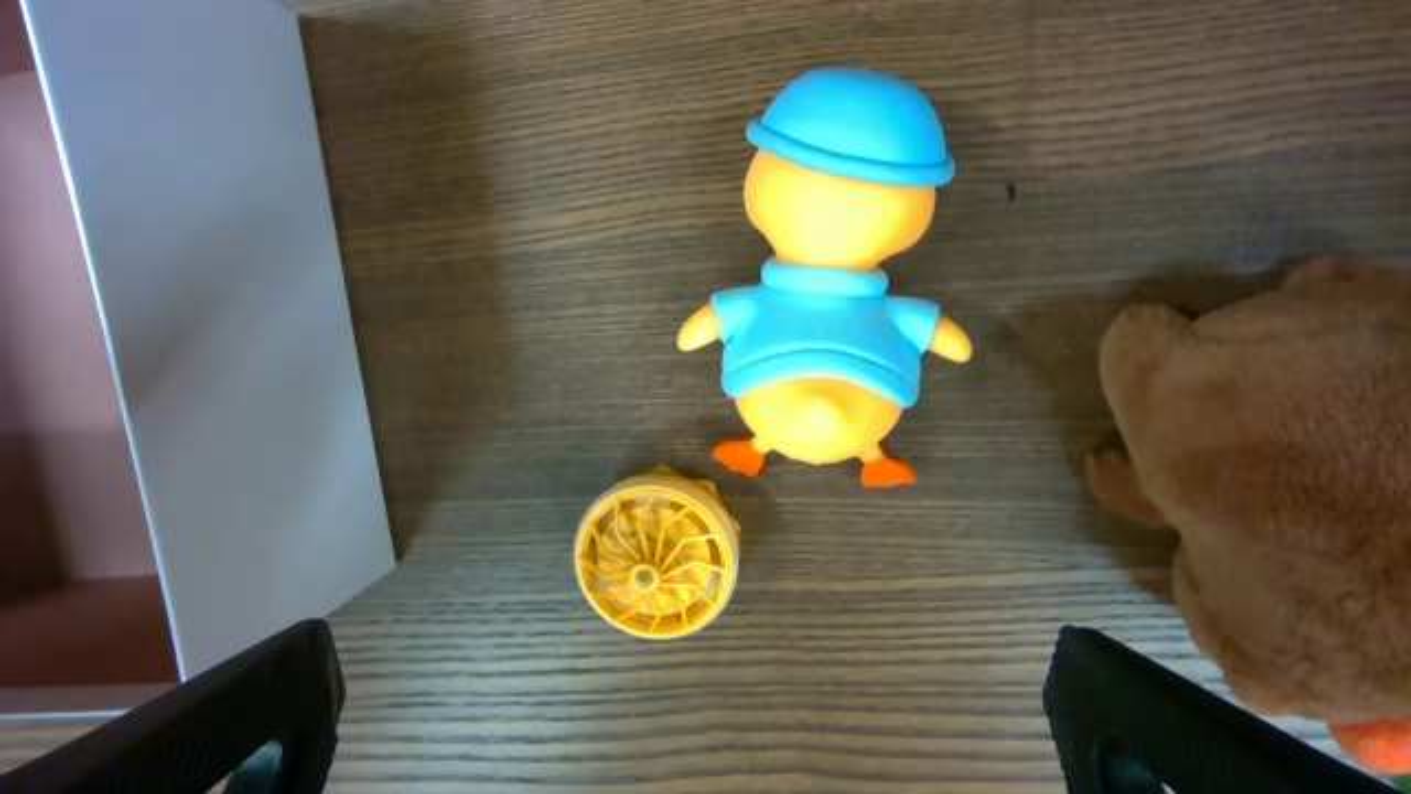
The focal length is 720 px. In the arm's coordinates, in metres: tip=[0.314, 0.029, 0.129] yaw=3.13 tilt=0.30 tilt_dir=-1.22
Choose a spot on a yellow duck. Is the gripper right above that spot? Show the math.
Yellow duck: pixel (830, 340)
Going straight down, the gripper lands at: (747, 442)
Gap right in the image ≈ 0.023 m
Gap up in the image ≈ 0.036 m
Image right, in the arm's axes = (cos(yaw), sin(yaw)) = (cos(3.13), sin(3.13)) = (-1.000, 0.012)
Image up, in the arm's axes = (-sin(yaw), cos(yaw)) = (-0.012, -1.000)
Move = gap right · image right + gap up · image up = 0.023 · (-1.000, 0.012) + 0.036 · (-0.012, -1.000) = (-0.023, -0.036) m
Target = tip + move = (0.314, 0.029) + (-0.023, -0.036) = (0.291, -0.007) m
Distance to move = √((-0.023)² + (-0.036)²) = 0.043 m
Lined up (within 0.02 m)? 0.043 ≥ 0.02, so no
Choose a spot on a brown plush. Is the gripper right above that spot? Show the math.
Brown plush: pixel (1257, 389)
Going straight down, the gripper lands at: (747, 442)
Gap right in the image ≈ 0.113 m
Gap up in the image ≈ 0.028 m
Image right, in the arm's axes = (cos(yaw), sin(yaw)) = (cos(3.13), sin(3.13)) = (-1.000, 0.012)
Image up, in the arm's axes = (-sin(yaw), cos(yaw)) = (-0.012, -1.000)
Move = gap right · image right + gap up · image up = 0.113 · (-1.000, 0.012) + 0.028 · (-0.012, -1.000) = (-0.113, -0.027) m
Target = tip + move = (0.314, 0.029) + (-0.113, -0.027) = (0.201, 0.002) m
Distance to move = √((-0.113)² + (-0.027)²) = 0.116 m
Lined up (within 0.02 m)? 0.116 ≥ 0.02, so no
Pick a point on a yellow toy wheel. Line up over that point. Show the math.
Yellow toy wheel: pixel (658, 530)
Going straight down, the gripper lands at: (747, 442)
Gap right in the image ≈ -0.026 m
Gap up in the image ≈ -0.024 m
Image right, in the arm's axes = (cos(yaw), sin(yaw)) = (cos(3.13), sin(3.13)) = (-1.000, 0.012)
Image up, in the arm's axes = (-sin(yaw), cos(yaw)) = (-0.012, -1.000)
Move = gap right · image right + gap up · image up = -0.026 · (-1.000, 0.012) + (-0.024) · (-0.012, -1.000) = (0.026, 0.024) m
Target = tip + move = (0.314, 0.029) + (0.026, 0.024) = (0.340, 0.053) m
Distance to move = √(0.026² + 0.024²) = 0.035 m
Lined up to begin with (within 0.02 m)? 0.035 ≥ 0.02, so no
